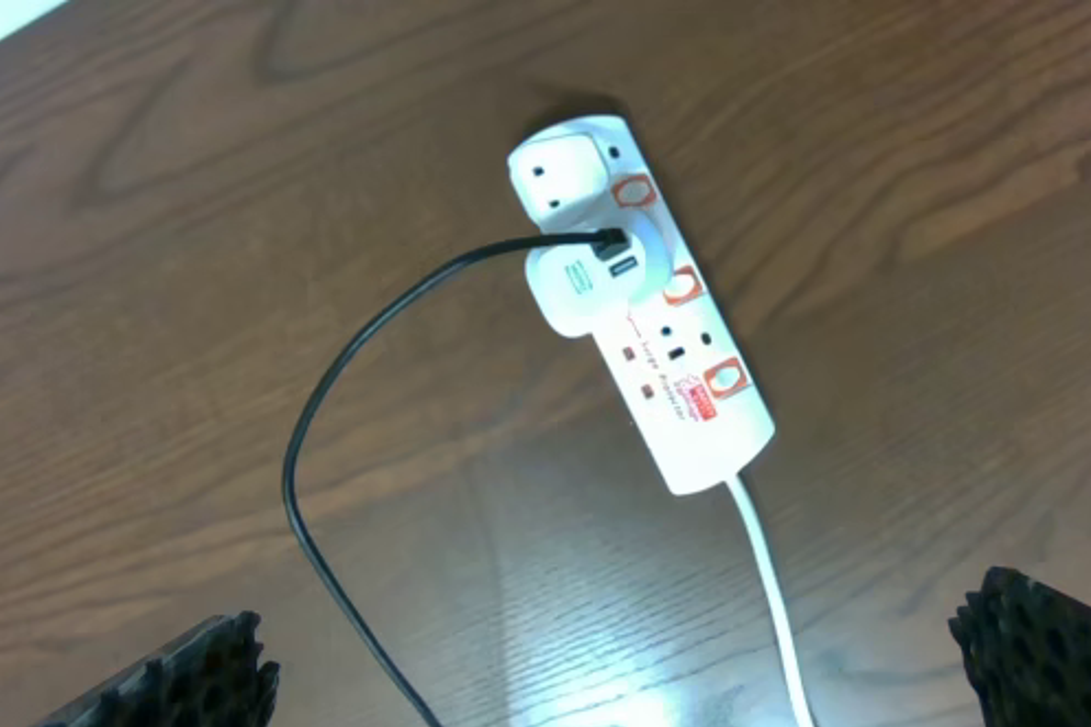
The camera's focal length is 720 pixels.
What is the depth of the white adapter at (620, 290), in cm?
37.3
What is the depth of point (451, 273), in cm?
40.5
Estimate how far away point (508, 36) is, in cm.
39.6
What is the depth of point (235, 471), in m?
0.428
